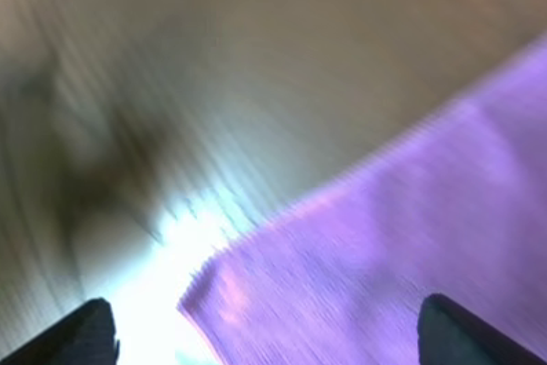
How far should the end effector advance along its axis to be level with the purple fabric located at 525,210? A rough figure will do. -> 9 cm along the approach axis.
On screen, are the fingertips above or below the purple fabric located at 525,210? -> The fingertips appear below the purple fabric located at 525,210 in the photo.
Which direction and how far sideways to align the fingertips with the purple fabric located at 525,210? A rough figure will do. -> Best guess: 11 cm right.
